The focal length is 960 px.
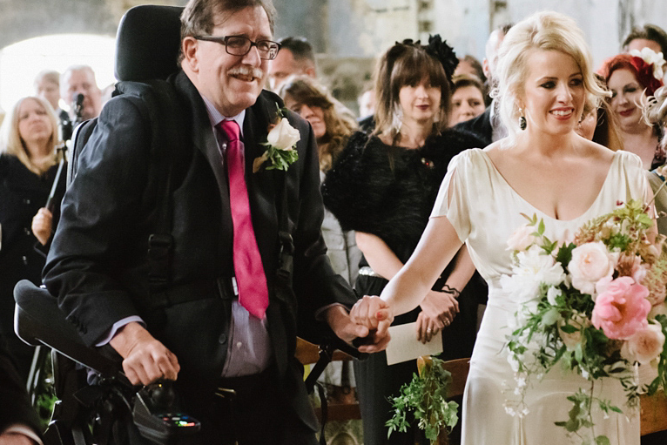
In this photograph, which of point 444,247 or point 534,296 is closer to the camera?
point 534,296

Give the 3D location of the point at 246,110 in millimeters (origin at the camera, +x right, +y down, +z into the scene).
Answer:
(-215, -281, 2422)

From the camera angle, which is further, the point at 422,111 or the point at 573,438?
the point at 422,111

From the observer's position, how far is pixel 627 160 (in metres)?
2.72

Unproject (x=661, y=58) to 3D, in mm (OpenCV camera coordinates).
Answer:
(1431, -715, 4106)

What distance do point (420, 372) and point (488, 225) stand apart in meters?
0.45

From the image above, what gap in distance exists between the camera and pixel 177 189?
2.18 m

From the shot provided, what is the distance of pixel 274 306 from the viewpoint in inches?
89.2

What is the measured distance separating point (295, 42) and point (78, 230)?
14.5ft

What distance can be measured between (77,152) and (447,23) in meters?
9.34

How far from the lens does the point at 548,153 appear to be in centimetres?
275

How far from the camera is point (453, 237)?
2.78 metres

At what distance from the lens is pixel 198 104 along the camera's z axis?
2.25 metres

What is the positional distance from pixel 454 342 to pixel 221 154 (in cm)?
175

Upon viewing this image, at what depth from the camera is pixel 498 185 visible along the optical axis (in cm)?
271

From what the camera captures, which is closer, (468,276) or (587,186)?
(587,186)

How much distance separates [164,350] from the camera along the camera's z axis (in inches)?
78.7

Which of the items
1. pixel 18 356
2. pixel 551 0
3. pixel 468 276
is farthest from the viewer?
pixel 551 0

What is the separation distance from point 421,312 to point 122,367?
1.63 metres

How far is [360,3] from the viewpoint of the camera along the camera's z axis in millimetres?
12097

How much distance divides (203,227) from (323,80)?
29.6ft

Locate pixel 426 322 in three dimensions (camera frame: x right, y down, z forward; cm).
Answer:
(33, 36, 347)

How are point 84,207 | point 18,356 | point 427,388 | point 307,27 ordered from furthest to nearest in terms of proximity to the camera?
point 307,27 → point 18,356 → point 427,388 → point 84,207
